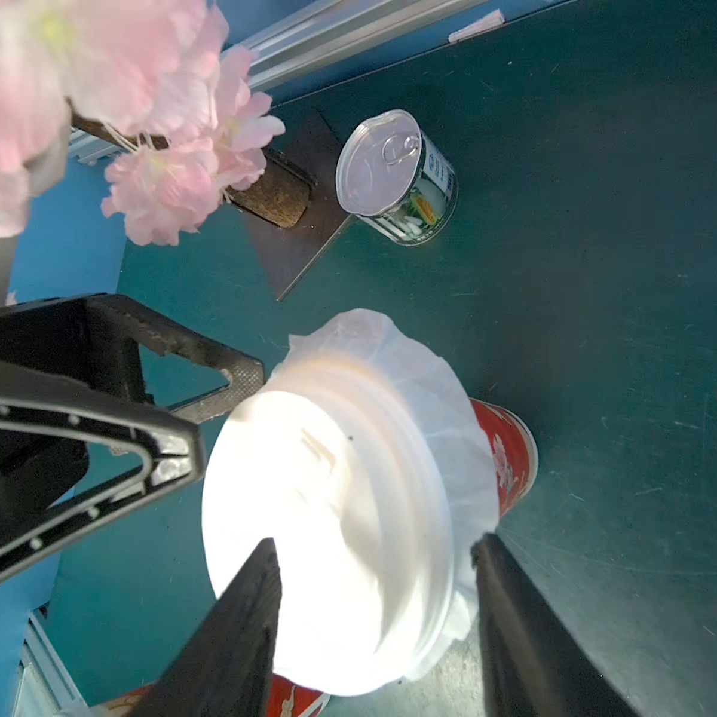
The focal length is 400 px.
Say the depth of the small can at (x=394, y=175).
28.7 centimeters.

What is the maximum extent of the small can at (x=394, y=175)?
It measures roughly 9.6 centimeters.

